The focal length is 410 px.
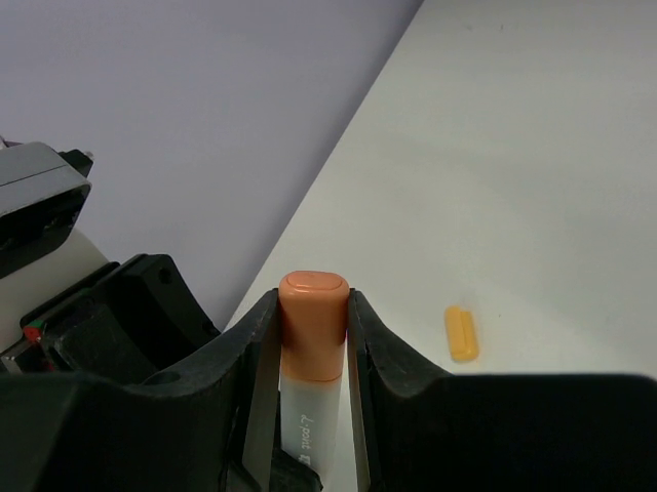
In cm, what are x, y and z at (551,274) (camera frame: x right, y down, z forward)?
(17.5, 2.0, 31.9)

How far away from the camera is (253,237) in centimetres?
63.8

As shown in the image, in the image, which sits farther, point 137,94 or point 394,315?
point 137,94

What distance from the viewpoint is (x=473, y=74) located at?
465 mm

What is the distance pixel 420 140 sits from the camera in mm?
487

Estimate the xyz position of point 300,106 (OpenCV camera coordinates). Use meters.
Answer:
(-0.044, -0.208, 0.588)

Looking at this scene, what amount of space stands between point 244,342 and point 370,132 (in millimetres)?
507

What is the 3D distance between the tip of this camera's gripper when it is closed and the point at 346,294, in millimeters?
17

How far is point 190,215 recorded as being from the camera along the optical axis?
0.578 meters

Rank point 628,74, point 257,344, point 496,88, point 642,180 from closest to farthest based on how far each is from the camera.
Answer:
point 257,344, point 642,180, point 628,74, point 496,88

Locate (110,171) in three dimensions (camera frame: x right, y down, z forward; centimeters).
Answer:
(-27.7, -9.7, 50.6)

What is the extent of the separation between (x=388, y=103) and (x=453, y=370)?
1.228ft

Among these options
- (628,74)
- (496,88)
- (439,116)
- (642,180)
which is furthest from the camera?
(439,116)

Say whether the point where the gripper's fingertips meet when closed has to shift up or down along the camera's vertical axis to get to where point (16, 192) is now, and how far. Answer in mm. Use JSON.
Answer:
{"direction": "up", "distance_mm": 36}

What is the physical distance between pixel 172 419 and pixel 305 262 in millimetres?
511

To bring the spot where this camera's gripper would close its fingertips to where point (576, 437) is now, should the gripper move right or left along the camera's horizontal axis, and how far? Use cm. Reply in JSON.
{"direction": "right", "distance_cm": 2.4}

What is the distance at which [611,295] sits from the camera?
28.4 centimetres

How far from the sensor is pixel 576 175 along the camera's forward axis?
1.099ft

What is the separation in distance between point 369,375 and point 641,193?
31.7 cm

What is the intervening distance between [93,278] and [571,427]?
0.182 meters

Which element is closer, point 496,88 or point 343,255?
point 496,88

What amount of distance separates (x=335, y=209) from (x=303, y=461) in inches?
16.17

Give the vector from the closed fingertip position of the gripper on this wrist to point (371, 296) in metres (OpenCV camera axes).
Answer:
(0.050, 0.033, 0.297)

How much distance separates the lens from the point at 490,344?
0.332m

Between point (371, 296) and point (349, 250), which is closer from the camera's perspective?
point (371, 296)

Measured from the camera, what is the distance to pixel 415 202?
0.455m

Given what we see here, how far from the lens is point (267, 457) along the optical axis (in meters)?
0.103
